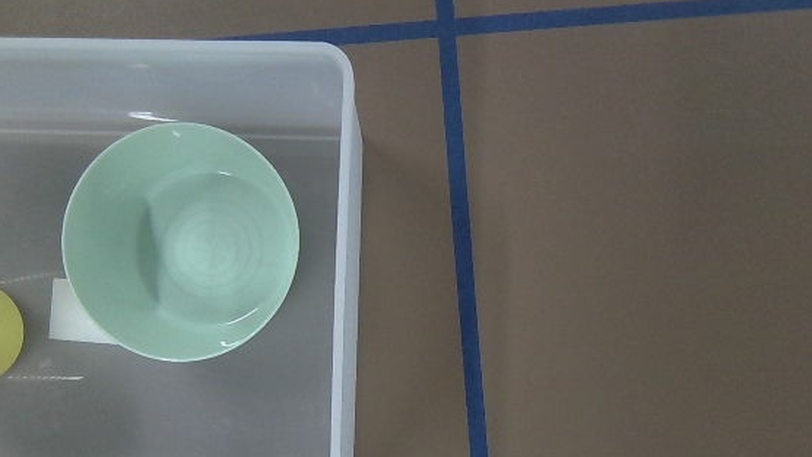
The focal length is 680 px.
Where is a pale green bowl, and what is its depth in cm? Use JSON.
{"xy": [181, 231], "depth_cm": 38.1}
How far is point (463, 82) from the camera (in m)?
0.380
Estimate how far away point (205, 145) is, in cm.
35.4
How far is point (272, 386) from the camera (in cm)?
38.0
